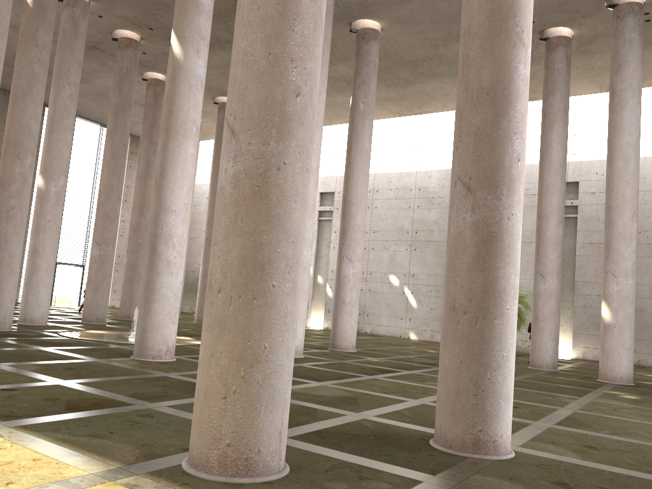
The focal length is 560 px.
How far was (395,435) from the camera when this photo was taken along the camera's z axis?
635 cm

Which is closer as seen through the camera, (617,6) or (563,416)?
(563,416)

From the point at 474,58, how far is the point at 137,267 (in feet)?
65.0

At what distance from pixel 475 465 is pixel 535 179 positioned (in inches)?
841

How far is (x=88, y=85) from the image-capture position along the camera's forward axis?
2637 centimetres

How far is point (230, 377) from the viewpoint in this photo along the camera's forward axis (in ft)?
14.5

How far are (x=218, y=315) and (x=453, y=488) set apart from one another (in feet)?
7.82

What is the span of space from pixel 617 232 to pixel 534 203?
32.4 ft

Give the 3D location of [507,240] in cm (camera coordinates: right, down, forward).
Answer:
(192, -4, 595)

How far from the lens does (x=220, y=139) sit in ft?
86.0

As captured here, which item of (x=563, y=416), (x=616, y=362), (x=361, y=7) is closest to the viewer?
(x=563, y=416)

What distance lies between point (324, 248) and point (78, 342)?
18323 millimetres

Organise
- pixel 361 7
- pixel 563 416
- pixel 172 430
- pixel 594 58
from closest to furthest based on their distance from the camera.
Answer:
1. pixel 172 430
2. pixel 563 416
3. pixel 361 7
4. pixel 594 58

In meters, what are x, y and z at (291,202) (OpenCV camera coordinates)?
(-0.29, -0.35, 4.65)

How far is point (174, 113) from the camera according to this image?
1148cm

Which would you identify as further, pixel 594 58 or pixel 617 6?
pixel 594 58

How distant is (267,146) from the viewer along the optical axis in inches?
181

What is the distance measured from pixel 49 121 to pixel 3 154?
315 centimetres

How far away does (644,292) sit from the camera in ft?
71.5

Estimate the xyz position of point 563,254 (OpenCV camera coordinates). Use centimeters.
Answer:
(1002, 42, 2379)

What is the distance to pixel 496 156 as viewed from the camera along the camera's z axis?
19.7 ft

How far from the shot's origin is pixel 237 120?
4.69 meters

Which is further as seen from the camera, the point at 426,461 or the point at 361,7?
the point at 361,7
